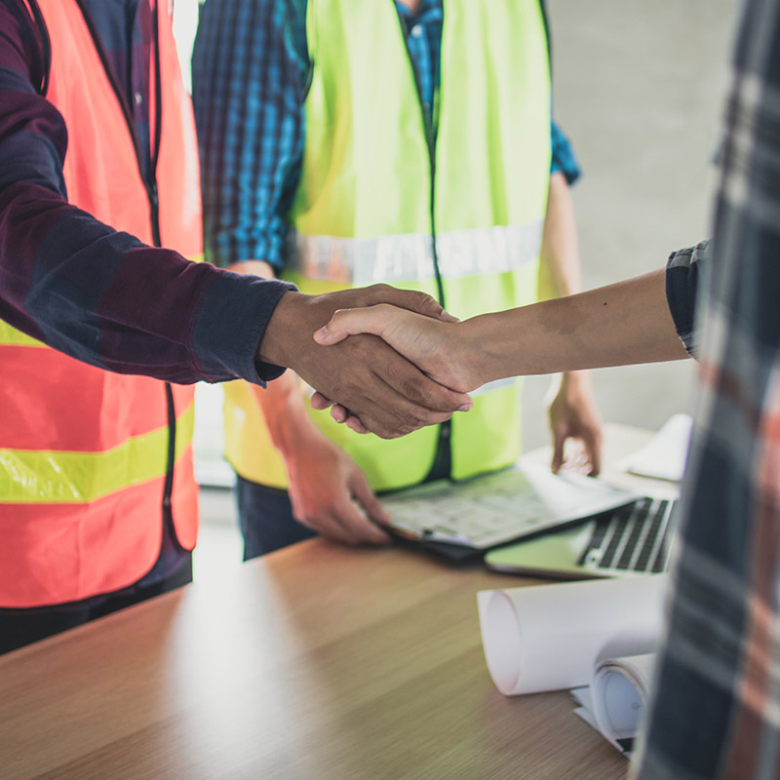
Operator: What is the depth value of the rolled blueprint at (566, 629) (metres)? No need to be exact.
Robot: ~1.16 metres
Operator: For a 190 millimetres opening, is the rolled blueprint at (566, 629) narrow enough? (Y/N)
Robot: Y
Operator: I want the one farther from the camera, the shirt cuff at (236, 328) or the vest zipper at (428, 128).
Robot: the vest zipper
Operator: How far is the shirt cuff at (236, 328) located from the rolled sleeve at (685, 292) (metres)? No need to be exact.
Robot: ~0.40 metres
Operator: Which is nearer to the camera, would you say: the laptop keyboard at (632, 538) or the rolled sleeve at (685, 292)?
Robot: the rolled sleeve
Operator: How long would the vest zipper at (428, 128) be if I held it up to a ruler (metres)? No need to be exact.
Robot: ~0.57 metres
